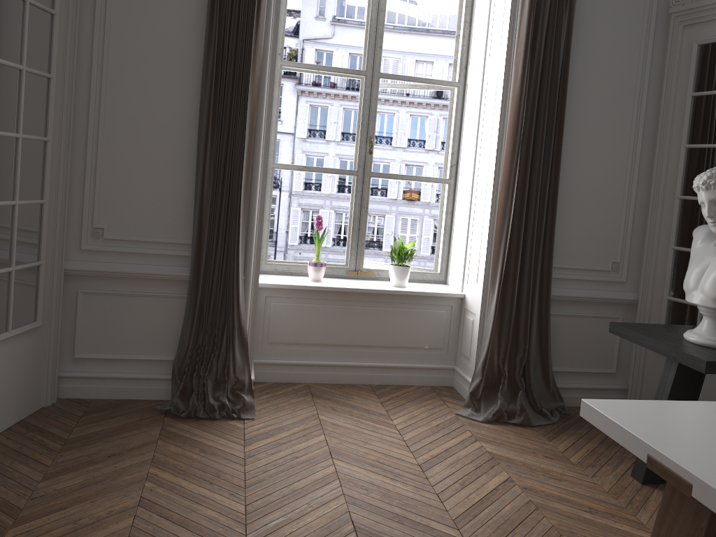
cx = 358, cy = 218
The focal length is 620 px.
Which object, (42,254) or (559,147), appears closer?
(42,254)

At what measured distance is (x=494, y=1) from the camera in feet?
14.1

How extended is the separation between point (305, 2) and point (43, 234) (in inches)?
190

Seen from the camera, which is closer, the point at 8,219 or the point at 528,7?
the point at 8,219

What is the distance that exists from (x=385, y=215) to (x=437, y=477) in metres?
4.72

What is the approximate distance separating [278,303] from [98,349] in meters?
1.16

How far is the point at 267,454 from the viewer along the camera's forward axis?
10.3 feet

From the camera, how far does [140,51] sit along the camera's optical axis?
3617 millimetres

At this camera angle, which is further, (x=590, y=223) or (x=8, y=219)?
(x=590, y=223)

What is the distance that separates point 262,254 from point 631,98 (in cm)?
280

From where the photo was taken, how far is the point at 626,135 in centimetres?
425

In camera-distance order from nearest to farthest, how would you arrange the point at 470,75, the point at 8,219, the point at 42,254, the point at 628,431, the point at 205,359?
the point at 628,431
the point at 8,219
the point at 42,254
the point at 205,359
the point at 470,75

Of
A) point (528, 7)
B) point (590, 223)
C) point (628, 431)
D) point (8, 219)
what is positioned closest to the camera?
point (628, 431)

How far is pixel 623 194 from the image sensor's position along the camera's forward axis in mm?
4276

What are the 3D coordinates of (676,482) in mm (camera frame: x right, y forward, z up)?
(853, 1656, -709)

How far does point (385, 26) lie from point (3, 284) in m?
5.51

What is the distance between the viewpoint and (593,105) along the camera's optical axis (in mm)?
4184

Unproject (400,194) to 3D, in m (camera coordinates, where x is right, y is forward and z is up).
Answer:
(0.52, 7.57, 0.29)

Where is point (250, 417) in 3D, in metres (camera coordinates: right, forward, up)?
(-0.62, 3.59, -1.15)

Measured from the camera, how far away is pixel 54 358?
355cm

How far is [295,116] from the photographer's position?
7309 millimetres

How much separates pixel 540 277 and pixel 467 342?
0.69 m

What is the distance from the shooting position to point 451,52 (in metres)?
7.47
